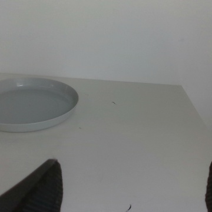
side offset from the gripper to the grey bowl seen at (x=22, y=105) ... Left: 0.19 meters
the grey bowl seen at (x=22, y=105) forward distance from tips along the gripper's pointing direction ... 0.36 meters
